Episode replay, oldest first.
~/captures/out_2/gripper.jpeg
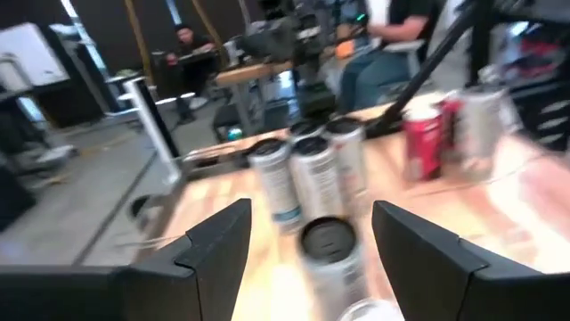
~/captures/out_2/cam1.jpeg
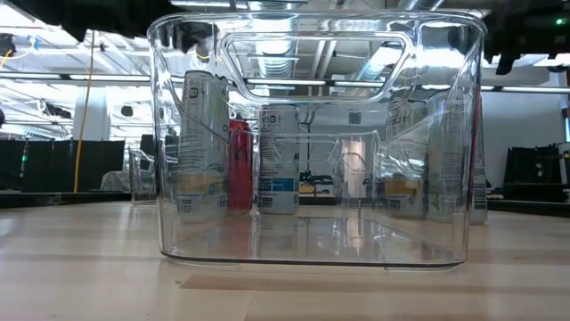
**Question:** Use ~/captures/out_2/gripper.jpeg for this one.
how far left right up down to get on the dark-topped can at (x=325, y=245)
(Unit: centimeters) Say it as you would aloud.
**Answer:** Two centimetres to the right, nine centimetres down

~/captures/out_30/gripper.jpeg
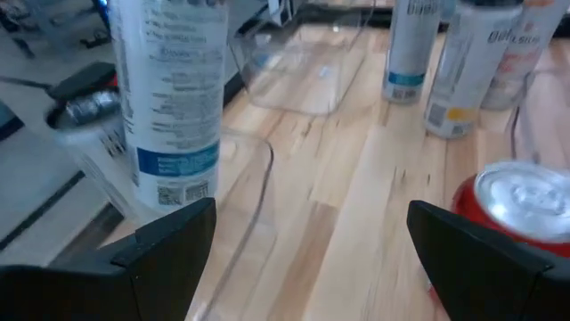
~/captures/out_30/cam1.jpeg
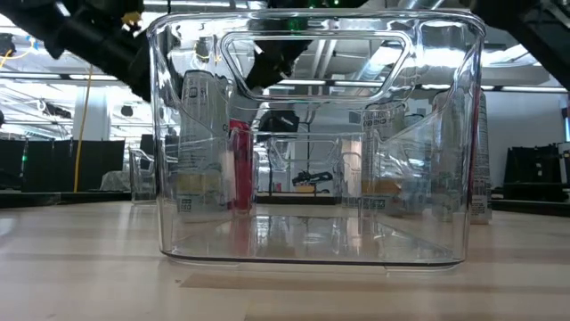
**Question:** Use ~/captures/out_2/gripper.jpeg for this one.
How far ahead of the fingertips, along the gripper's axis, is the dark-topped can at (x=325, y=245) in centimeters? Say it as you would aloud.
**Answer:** Eleven centimetres

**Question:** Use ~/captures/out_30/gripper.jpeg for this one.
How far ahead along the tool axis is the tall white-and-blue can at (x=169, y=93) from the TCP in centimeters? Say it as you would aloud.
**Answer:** Six centimetres

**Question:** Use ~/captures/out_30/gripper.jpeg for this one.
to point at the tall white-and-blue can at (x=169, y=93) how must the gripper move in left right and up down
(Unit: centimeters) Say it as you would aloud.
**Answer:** Seven centimetres to the left, four centimetres up

